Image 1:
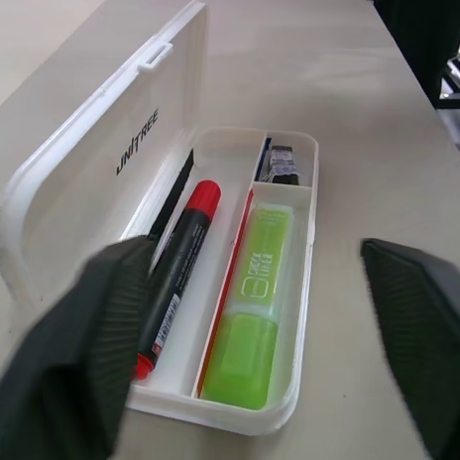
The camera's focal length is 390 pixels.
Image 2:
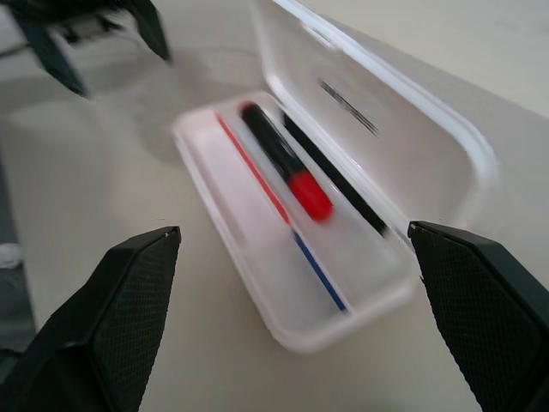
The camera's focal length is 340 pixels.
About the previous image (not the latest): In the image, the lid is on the left.
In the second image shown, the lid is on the right.
